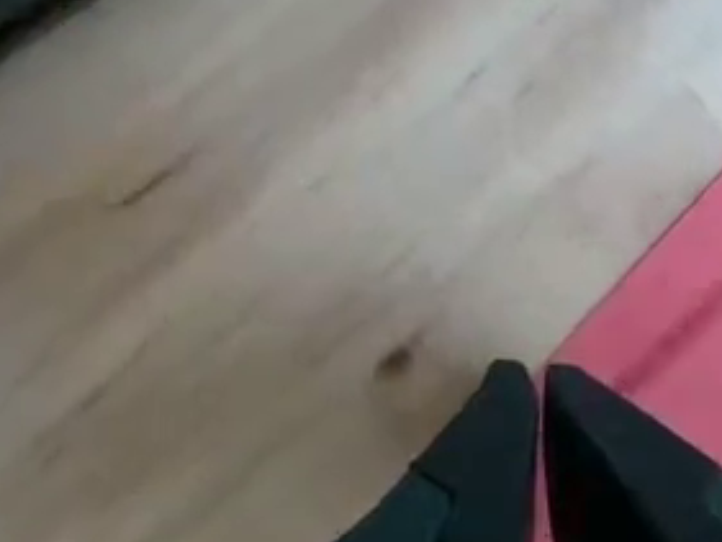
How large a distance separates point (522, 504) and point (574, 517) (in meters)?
0.020

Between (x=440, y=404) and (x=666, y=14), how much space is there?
0.209 feet

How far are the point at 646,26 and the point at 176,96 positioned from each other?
0.065 metres

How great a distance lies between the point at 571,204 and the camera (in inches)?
4.35

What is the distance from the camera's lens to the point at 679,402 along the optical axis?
117 millimetres

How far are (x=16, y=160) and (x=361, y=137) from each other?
3.7cm

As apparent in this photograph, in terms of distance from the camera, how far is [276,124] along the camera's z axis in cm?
9.9

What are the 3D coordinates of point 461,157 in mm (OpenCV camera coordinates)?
(13, -14, 105)

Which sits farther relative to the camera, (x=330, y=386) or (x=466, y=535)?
(x=330, y=386)

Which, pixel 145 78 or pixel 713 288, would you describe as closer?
pixel 145 78

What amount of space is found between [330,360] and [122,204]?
29 millimetres

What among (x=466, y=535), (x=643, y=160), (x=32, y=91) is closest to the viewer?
(x=466, y=535)

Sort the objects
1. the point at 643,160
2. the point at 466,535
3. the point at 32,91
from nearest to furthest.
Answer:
the point at 466,535 < the point at 32,91 < the point at 643,160

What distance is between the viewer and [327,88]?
0.329 feet

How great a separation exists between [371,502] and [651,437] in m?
0.039

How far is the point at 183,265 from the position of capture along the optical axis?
0.096 m

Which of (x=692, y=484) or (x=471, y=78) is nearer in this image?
(x=692, y=484)

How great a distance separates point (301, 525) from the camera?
0.332ft

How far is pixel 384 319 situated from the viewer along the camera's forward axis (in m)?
0.103

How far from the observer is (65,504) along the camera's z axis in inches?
3.68

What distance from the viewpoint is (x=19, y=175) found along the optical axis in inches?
3.59

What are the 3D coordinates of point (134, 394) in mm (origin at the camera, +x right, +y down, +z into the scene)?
(-24, 14, 95)

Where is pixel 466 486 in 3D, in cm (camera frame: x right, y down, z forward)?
(0.9, 1.8, 7.0)
